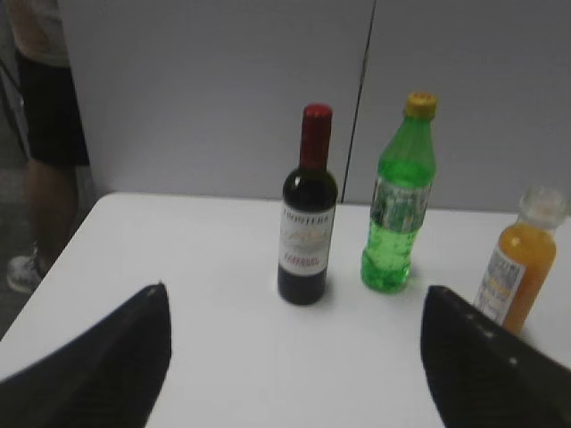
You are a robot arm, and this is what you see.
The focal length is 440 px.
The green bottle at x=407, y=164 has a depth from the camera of 469 mm.
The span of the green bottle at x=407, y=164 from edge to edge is 59 mm.
